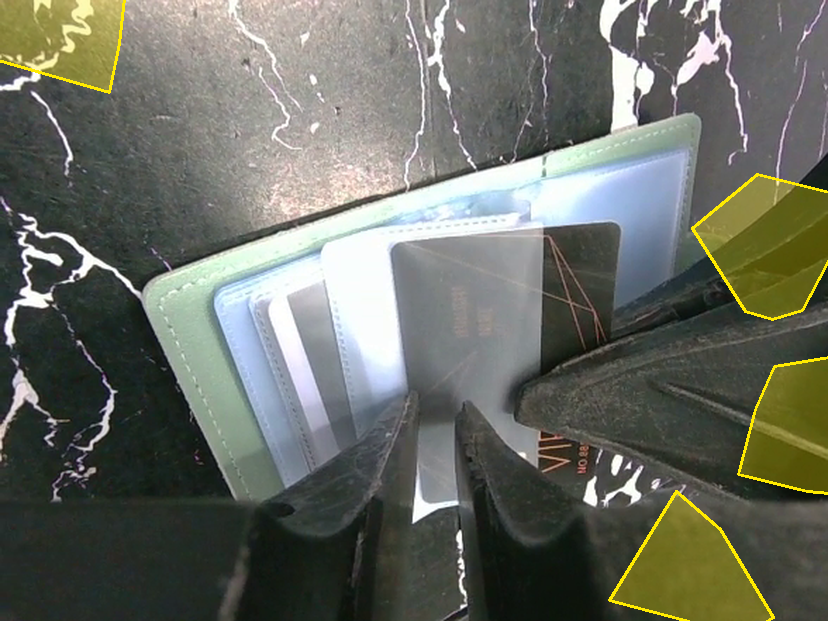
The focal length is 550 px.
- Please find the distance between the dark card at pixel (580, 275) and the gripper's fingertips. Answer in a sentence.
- Measured at the fingertips, my distance to the dark card at pixel (580, 275) is 52 millimetres.
